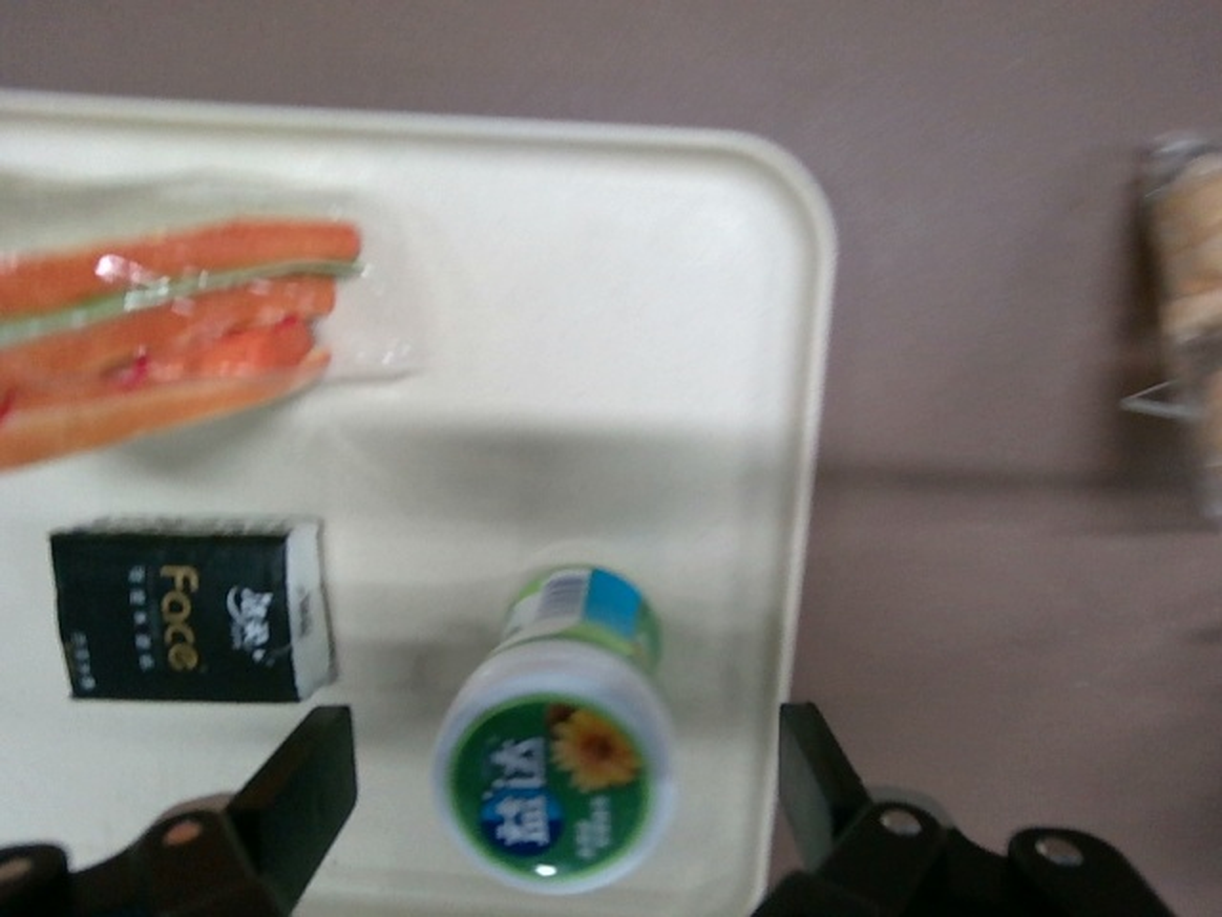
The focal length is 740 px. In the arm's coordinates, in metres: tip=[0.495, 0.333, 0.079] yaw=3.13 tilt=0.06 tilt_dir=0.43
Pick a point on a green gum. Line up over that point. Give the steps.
Green gum: pixel (558, 759)
Spot straight below the gripper: (574, 706)
Gap right in the image ≈ -0.004 m
Gap up in the image ≈ -0.012 m
Image right, in the arm's axes = (cos(yaw), sin(yaw)) = (cos(3.13), sin(3.13)) = (-1.000, 0.012)
Image up, in the arm's axes = (-sin(yaw), cos(yaw)) = (-0.012, -1.000)
Move = gap right × image right + gap up × image up = -0.004 × (-1.000, 0.012) + (-0.012) × (-0.012, -1.000) = (0.004, 0.012) m
New position = tip + move = (0.495, 0.333) + (0.004, 0.012) = (0.499, 0.345) m
Length of the move = √(0.004² + 0.012²) = 0.013 m
Lined up before the move (within 0.02 m)? 0.013 < 0.02, so yes
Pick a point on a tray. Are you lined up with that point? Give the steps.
Tray: pixel (631, 289)
Spot straight below the gripper: (574, 706)
Gap right in the image ≈ 0.011 m
Gap up in the image ≈ 0.093 m
Image right, in the arm's axes = (cos(yaw), sin(yaw)) = (cos(3.13), sin(3.13)) = (-1.000, 0.012)
Image up, in the arm's axes = (-sin(yaw), cos(yaw)) = (-0.012, -1.000)
Move = gap right × image right + gap up × image up = 0.011 × (-1.000, 0.012) + 0.093 × (-0.012, -1.000) = (-0.012, -0.093) m
New position = tip + move = (0.495, 0.333) + (-0.012, -0.093) = (0.483, 0.240) m
Length of the move = √((-0.012)² + (-0.093)²) = 0.094 m
Lined up (within 0.02 m)? 0.094 ≥ 0.02, so no
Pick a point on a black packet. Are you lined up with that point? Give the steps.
Black packet: pixel (191, 608)
Spot straight below the gripper: (574, 706)
Gap right in the image ≈ -0.118 m
Gap up in the image ≈ 0.004 m
Image right, in the arm's axes = (cos(yaw), sin(yaw)) = (cos(3.13), sin(3.13)) = (-1.000, 0.012)
Image up, in the arm's axes = (-sin(yaw), cos(yaw)) = (-0.012, -1.000)
Move = gap right × image right + gap up × image up = -0.118 × (-1.000, 0.012) + 0.004 × (-0.012, -1.000) = (0.118, -0.005) m
New position = tip + move = (0.495, 0.333) + (0.118, -0.005) = (0.613, 0.328) m
Length of the move = √(0.118² + (-0.005)²) = 0.118 m
Lined up (within 0.02 m)? 0.118 ≥ 0.02, so no
